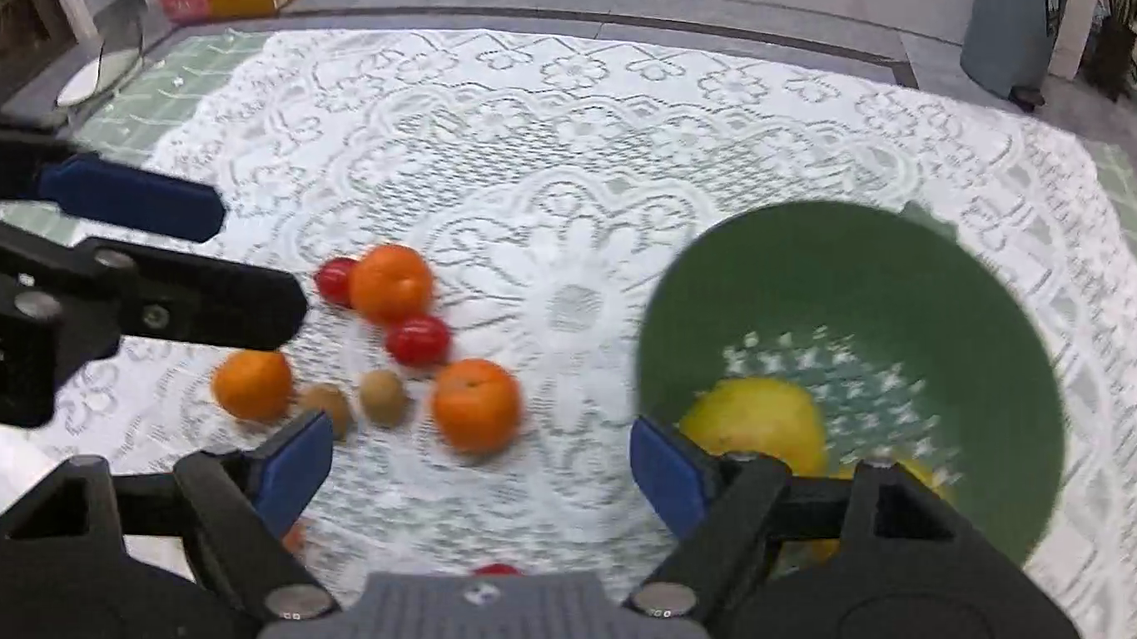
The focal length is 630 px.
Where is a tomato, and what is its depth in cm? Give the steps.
Location: (416, 343)
Endpoints: (385, 340), (450, 340)
Apparent size = 450 - 385 = 65 px
Real size: about 3.5 cm
Distance = focal length * real size / apparent size = 630 * 3.5 / 65 = 33.9 cm
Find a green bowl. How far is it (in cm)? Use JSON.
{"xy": [920, 361], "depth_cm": 26.6}
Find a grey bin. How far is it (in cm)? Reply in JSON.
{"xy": [999, 57], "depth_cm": 107.0}
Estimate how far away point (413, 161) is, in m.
0.47
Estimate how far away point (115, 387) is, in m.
0.36
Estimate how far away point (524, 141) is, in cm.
47.0
